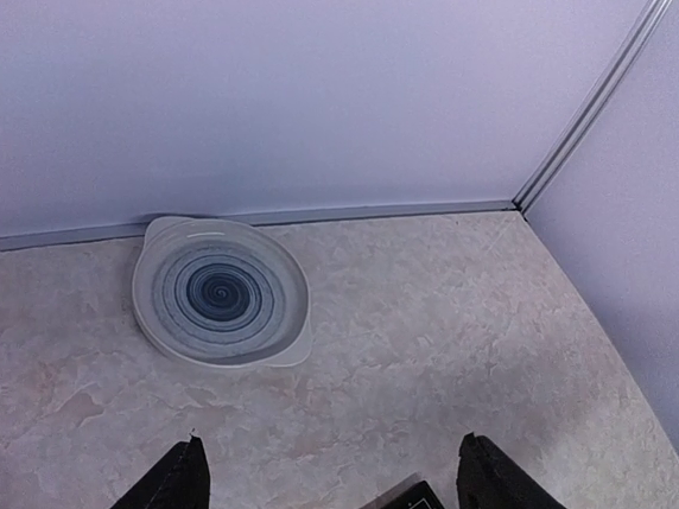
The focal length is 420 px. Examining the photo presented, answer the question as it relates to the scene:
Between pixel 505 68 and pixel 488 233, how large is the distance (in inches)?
11.24

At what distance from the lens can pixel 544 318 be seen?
0.602 metres

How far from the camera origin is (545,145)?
72.9 centimetres

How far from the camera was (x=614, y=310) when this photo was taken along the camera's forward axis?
694 millimetres

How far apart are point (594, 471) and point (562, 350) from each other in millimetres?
193

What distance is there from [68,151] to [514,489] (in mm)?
449

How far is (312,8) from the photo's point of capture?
36.0 cm

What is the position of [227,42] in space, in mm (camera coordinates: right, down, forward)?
(-104, -200, 351)

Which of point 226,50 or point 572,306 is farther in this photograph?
point 572,306

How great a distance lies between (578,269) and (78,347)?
849 mm

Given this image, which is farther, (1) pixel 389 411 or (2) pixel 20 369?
(1) pixel 389 411

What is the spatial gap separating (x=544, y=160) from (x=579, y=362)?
41.6 centimetres

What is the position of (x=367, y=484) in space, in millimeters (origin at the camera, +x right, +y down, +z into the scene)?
(27, 214, 350)

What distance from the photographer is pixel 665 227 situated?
1.933ft

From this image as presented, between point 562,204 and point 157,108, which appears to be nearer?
point 157,108

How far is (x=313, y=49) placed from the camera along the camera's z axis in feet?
1.302

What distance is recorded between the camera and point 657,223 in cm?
60.2

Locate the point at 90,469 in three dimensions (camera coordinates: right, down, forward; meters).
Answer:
(-0.203, 0.177, 0.271)

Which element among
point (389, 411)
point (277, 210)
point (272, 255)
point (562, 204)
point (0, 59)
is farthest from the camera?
point (562, 204)

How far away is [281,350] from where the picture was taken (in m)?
0.393

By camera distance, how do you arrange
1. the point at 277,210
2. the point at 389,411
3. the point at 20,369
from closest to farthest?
the point at 20,369 → the point at 389,411 → the point at 277,210

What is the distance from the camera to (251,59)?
37.8 cm

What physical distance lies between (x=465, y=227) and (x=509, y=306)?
16.2 cm
